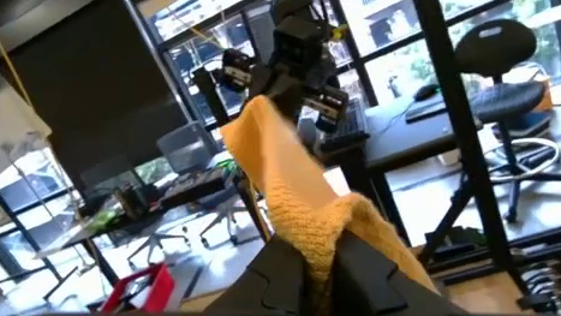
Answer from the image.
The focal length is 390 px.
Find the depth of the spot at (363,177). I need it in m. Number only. 1.17
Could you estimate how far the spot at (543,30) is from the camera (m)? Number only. 2.74
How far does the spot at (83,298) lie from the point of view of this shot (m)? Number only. 2.96
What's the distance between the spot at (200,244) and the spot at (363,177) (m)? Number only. 2.15
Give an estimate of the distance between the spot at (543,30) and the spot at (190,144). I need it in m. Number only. 2.66
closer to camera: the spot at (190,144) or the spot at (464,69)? spot at (464,69)
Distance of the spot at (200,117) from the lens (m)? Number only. 3.16
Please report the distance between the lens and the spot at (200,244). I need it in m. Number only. 3.03
